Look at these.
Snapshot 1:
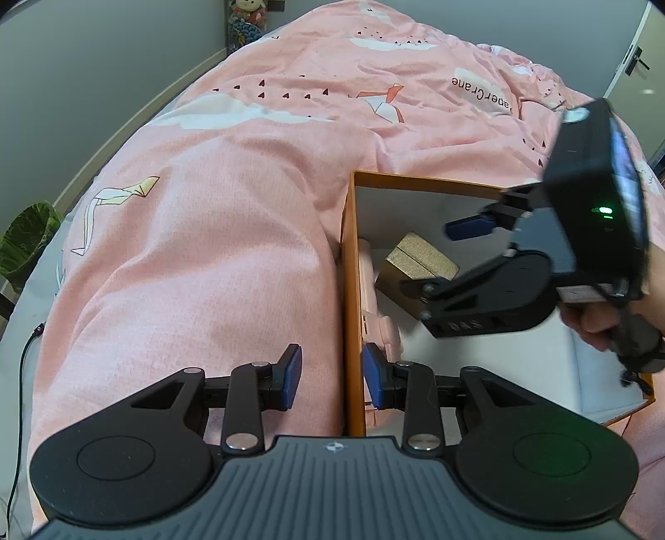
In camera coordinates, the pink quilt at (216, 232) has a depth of 20.8 centimeters.
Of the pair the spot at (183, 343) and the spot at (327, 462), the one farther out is the spot at (183, 343).
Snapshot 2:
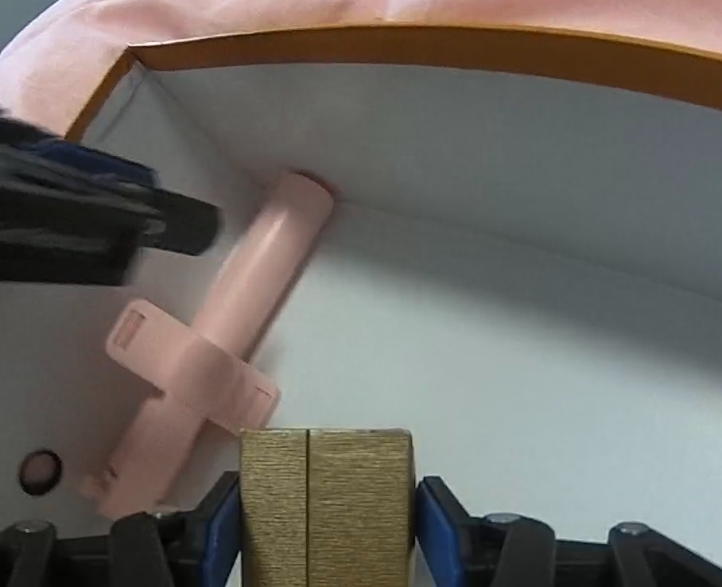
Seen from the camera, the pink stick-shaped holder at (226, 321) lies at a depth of 27.0 centimeters.
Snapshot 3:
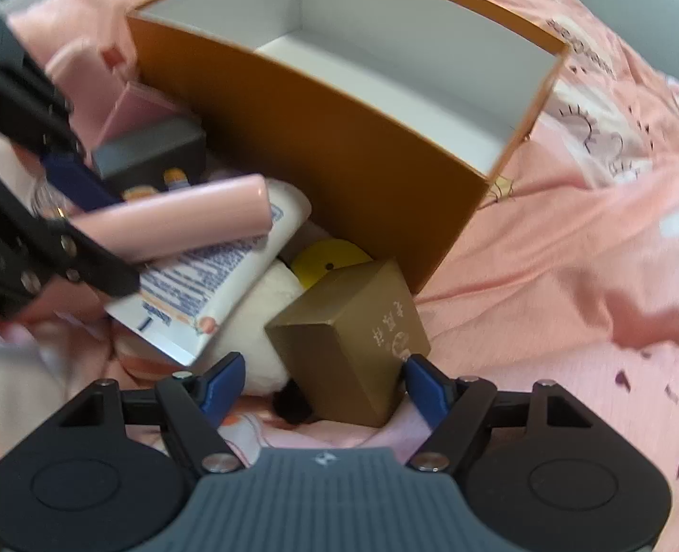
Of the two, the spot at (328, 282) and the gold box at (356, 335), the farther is the spot at (328, 282).
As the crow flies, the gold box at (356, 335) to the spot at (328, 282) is 4.9 centimeters.
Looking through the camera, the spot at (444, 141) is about 29.2 centimeters away.
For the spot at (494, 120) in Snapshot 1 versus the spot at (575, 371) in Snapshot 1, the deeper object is the spot at (494, 120) in Snapshot 1.
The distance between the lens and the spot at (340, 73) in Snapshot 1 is 50.6 centimeters.
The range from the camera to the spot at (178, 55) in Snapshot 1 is 121.7 centimeters.
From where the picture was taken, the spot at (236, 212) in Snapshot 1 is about 21.4 centimeters away.
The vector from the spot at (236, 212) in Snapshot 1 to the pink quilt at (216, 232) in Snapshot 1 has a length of 2.1 centimeters.
